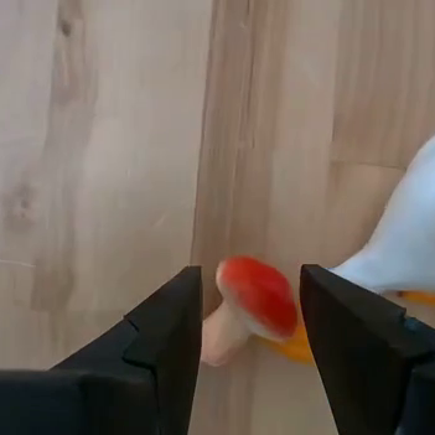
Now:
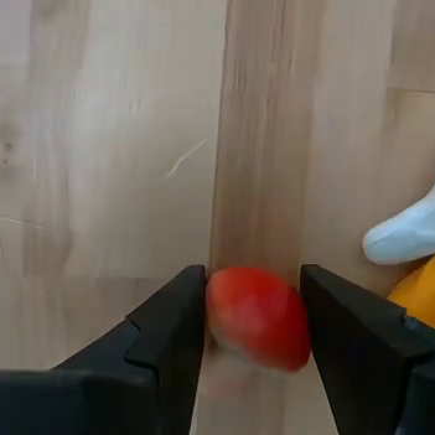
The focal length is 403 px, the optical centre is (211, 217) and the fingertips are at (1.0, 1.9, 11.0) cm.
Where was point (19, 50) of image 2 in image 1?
[37, 127]
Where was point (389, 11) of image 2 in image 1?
[330, 103]
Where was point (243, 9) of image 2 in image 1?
[216, 101]
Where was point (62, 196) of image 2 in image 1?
[68, 244]
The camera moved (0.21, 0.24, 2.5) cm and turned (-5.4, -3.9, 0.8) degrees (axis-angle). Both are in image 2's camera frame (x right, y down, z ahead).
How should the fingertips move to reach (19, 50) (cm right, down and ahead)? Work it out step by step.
Same point in image 1: (37, 127)
Lens distortion: small
Corrected for the turn = (37, 127) rotated by (5.4, 3.9, -0.8) degrees = (63, 91)
Shift in x = 63 − 19 = 44 px
Pixels from centre = 63 − 211 = -148 px
Depth = (focal length × move right − pixels from centre × move ahead) ÷ shift = (403 × 0.21 − (-148) × 2.5) ÷ 44 = (84.63 − (-370)) ÷ 44 = 454.63 ÷ 44 = 10.3 cm
Right of the camera = (x − centre x) × depth ÷ focal length = (19 − 211) × 10.3 ÷ 403 = -4.9 cm
Down from the camera = (y − centre y) × depth ÷ focal length = (50 − 217) × 10.3 ÷ 403 = -4.3 cm
Offset = (right, down, depth) − fingertips = (-4.9, -4.3, 10.3) − (1.0, 1.9, 11.0) = (-5.9, -6.2, -0.7) cm
Would the fingertips close on that exact spot? no
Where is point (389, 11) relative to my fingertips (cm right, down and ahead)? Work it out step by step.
Same point in image 1: (330, 103)
Lens distortion: small
Corrected for the turn = (330, 103) rotated by (5.4, 3.9, -0.8) degrees = (363, 56)
Shift in y = 56 − 11 = 45 px
Pixels from centre = 56 − 217 = -161 px
Depth = (focal length × move down − pixels from centre × move ahead) ÷ shift = (403 × 0.24 − (-161) × 2.5) ÷ 45 = (96.72 − (-402.5)) ÷ 45 = 499.22 ÷ 45 = 11.1 cm
Right of the camera = (x − centre x) × depth ÷ focal length = (389 − 211) × 11.1 ÷ 403 = 4.9 cm
Down from the camera = (y − centre y) × depth ÷ focal length = (11 − 217) × 11.1 ÷ 403 = -5.7 cm
Offset = (right, down, depth) − fingertips = (4.9, -5.7, 11.1) − (1.0, 1.9, 11.0) = (3.9, -7.6, 0.1) cm
Would the fingertips close on that exact spot? no
